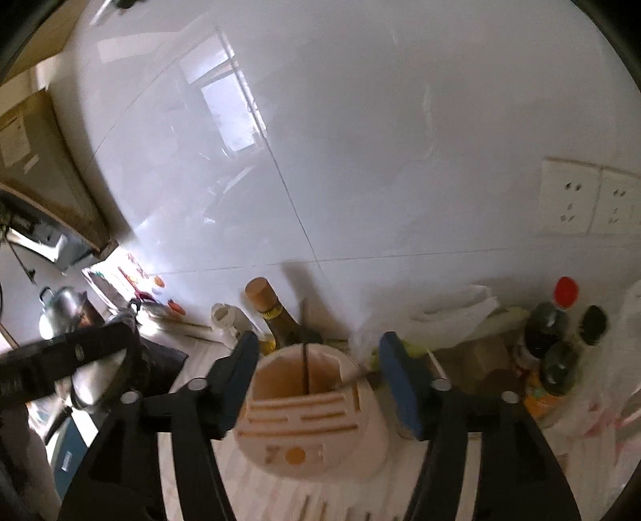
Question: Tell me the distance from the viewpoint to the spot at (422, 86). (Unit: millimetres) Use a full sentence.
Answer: From the viewpoint of this photo, the spot at (422, 86) is 140 millimetres away.

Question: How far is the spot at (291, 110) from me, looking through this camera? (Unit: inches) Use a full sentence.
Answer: From the viewpoint of this photo, the spot at (291, 110) is 7.2 inches away.

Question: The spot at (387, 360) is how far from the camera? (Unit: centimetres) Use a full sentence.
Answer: The camera sees the spot at (387, 360) at a depth of 10.2 centimetres.

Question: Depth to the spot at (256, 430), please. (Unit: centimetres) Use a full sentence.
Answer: The z-distance from the camera to the spot at (256, 430) is 19.4 centimetres.

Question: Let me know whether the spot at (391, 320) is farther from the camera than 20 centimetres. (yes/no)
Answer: Yes.

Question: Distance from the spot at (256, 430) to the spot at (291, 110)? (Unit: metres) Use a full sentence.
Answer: The distance separating the spot at (291, 110) and the spot at (256, 430) is roughly 0.295 metres.

